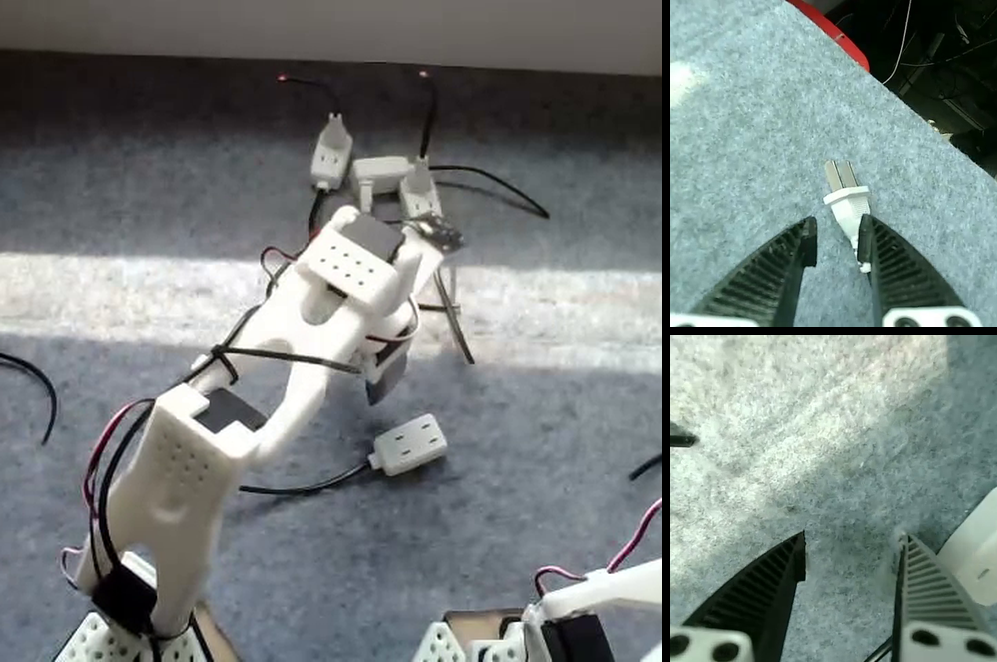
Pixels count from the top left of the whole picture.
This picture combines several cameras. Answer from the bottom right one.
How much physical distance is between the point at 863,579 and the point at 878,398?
0.088m

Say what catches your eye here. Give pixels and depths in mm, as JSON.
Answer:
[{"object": "white socket", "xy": [995, 547], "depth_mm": 120}]

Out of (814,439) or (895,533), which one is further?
(895,533)

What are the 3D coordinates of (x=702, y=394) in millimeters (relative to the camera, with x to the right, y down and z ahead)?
(-47, -37, 108)

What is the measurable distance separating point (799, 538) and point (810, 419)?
0.157 ft

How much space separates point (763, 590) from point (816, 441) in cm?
5.8

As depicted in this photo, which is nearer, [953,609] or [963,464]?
[953,609]

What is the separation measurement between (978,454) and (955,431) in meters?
0.014

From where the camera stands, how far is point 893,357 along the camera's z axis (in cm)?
10.5

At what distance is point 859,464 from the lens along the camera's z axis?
0.404 ft

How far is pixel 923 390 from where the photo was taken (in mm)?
110

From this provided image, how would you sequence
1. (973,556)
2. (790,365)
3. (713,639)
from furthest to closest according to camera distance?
(973,556), (790,365), (713,639)

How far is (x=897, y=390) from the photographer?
0.361 feet

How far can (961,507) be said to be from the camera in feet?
0.443

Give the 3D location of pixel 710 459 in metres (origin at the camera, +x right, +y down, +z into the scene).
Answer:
(-0.049, -0.016, 0.120)

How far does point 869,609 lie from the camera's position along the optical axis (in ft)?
0.546

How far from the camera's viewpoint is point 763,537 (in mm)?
140

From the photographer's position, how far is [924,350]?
0.342 feet
